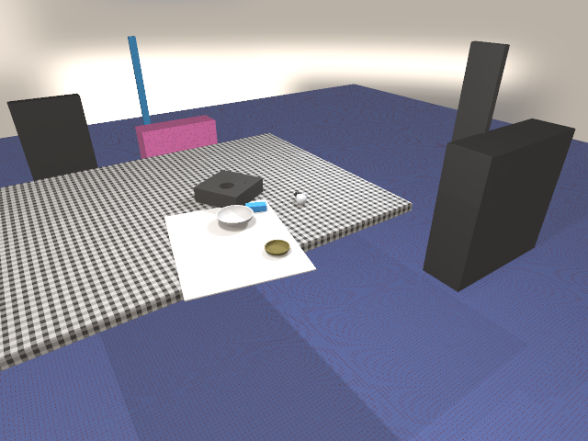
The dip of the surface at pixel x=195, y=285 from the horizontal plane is 0 deg.
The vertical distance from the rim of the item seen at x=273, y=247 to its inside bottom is 0.9 centimetres.
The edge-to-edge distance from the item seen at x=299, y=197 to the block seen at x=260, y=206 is 8.7 centimetres.
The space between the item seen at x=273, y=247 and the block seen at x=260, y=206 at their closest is 16.4 centimetres.
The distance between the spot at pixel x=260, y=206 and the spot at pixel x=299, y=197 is 11.4 centimetres.
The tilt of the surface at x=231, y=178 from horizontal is 2 deg.
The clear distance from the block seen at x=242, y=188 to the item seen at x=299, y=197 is 10.4 centimetres.
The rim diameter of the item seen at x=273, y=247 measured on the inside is 5.3 centimetres.
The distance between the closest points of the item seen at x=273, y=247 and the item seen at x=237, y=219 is 9.6 centimetres.
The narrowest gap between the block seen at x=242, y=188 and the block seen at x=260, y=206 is 1.3 centimetres.
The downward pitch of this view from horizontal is 30 deg.
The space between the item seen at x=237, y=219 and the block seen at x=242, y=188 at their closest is 1.1 centimetres.
